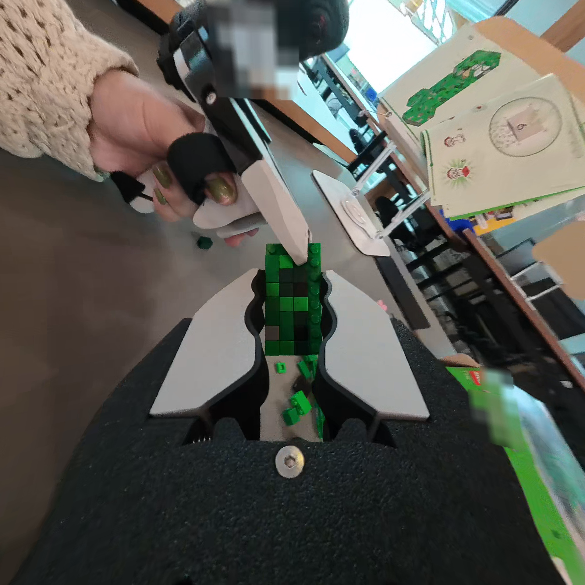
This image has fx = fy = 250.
Prompt: Length of the straight line joining the point at (472, 291) and the point at (402, 183)?
A: 115.9 centimeters
B: 319.6 centimeters
C: 69.8 centimeters
D: 192.5 centimeters
Response: A

Prompt: Out of the point at (402, 183) and the point at (25, 275), which is closer in?
A: the point at (402, 183)
B: the point at (25, 275)
Response: B

Prompt: So how far away from us is the point at (416, 323) in this picture?
A: 47.5 centimeters
B: 22.4 centimeters
C: 10.5 centimeters
Response: A

Prompt: Compare the depth of the point at (92, 179) and the point at (472, 291). Which is farther?
A: the point at (92, 179)
B: the point at (472, 291)
Response: B

Prompt: Farther one, the point at (258, 420) or the point at (577, 13)?
A: the point at (258, 420)
B: the point at (577, 13)
Response: B

Prompt: Not the pixel distance, the real one: how far is the point at (25, 275) from the point at (258, 420)?
A: 33.1 centimeters
B: 16.6 centimeters
C: 66.1 centimeters
D: 8.3 centimeters
Response: B

Prompt: How distant is the point at (92, 179) from the point at (577, 13)?
A: 41.4 centimeters
B: 166.7 centimeters
C: 334.5 centimeters
D: 83.1 centimeters
Response: C

